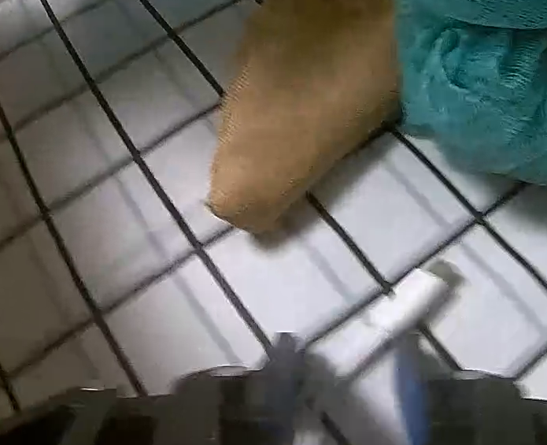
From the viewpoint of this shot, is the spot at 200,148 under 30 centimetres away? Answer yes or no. yes
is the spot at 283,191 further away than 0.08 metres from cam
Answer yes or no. yes
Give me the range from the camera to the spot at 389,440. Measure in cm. 15.4 centimetres
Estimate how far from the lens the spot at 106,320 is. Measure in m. 0.181 metres
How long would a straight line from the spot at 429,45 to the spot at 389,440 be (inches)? 4.4 inches
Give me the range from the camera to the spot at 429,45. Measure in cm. 16.0 centimetres
